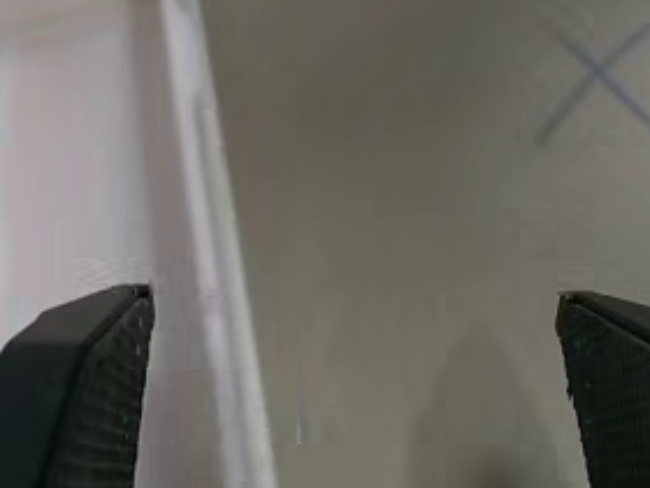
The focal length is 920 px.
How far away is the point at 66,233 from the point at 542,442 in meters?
0.08

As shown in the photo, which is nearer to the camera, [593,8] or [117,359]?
[117,359]

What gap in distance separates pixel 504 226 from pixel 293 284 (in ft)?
0.11

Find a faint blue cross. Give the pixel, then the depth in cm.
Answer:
[600,77], 15.1 cm

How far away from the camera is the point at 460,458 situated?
0.12 m

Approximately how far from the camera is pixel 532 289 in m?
0.13

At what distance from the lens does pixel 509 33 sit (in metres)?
0.16

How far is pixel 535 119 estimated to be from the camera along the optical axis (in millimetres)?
148

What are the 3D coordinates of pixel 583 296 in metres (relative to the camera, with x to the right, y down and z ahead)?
(0.030, 0.006, 0.109)

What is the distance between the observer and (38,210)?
150 millimetres

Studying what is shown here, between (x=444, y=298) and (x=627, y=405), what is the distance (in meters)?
0.05

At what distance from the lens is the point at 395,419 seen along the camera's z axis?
0.399 feet

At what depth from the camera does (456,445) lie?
11.9 cm

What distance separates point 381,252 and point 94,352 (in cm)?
6.6

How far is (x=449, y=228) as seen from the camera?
0.14m

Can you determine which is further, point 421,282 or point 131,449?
point 421,282

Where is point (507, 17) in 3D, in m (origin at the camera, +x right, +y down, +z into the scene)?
(0.031, -0.039, 0.161)
